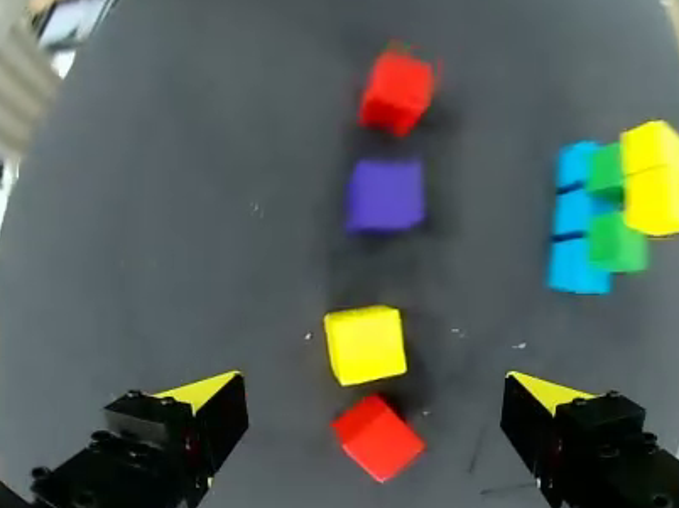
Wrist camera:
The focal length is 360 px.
The side of the image the purple cube at (385,198) must move toward to reach the uncovered green cube at (619,247) is the right.
Which way the yellow cube at (367,353) moves to reach the uncovered green cube at (619,247), left or right in the image: right.
Looking at the image, the uncovered green cube at (619,247) is positioned relative to the yellow cube at (367,353) in this vertical direction: up.
